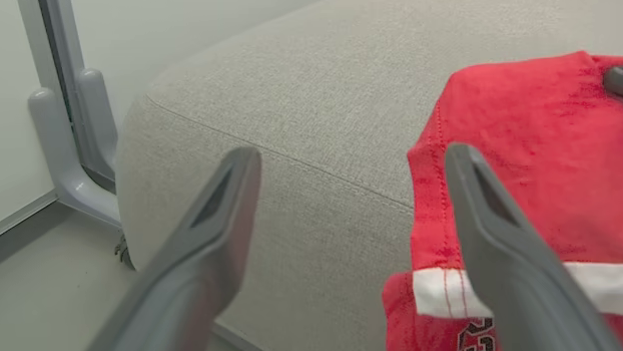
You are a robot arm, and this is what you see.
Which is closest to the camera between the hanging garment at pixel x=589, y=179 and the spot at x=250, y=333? The hanging garment at pixel x=589, y=179
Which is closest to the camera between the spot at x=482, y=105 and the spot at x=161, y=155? The spot at x=482, y=105
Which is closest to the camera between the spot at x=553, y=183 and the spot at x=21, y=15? The spot at x=553, y=183
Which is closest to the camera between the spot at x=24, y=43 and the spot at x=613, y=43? The spot at x=613, y=43
